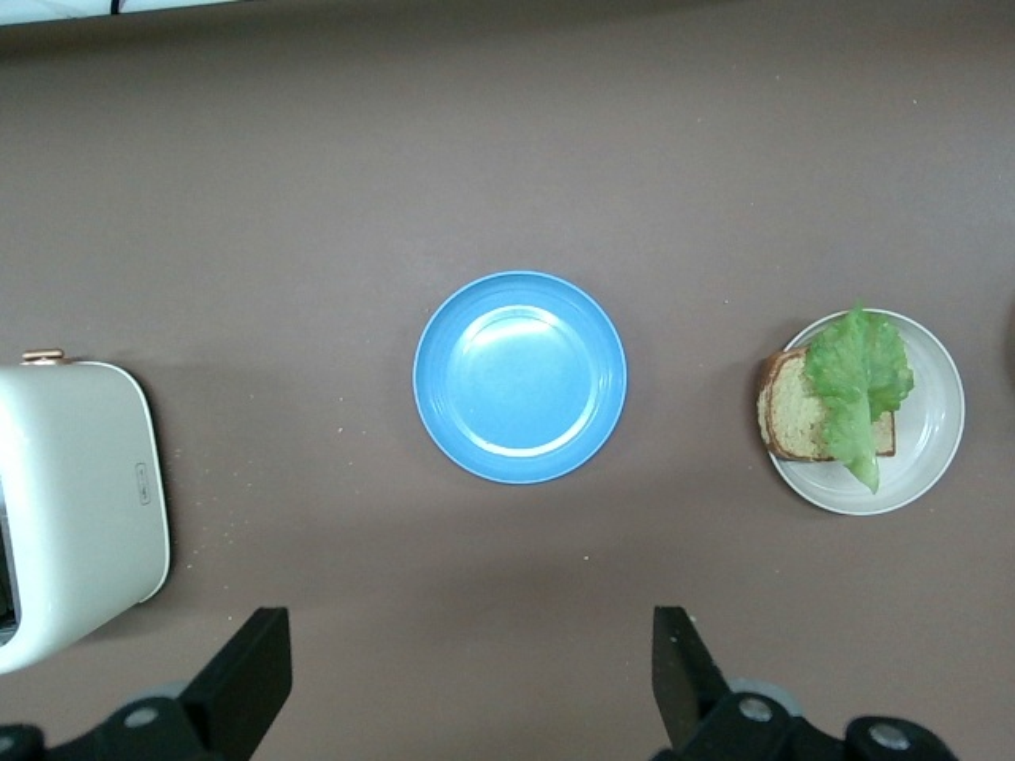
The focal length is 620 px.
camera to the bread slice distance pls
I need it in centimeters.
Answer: The bread slice is at a depth of 56.2 centimeters.
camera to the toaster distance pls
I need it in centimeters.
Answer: The toaster is at a depth of 46.9 centimeters.
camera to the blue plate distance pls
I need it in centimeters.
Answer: The blue plate is at a depth of 59.1 centimeters.
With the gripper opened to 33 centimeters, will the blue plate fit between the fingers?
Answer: Yes
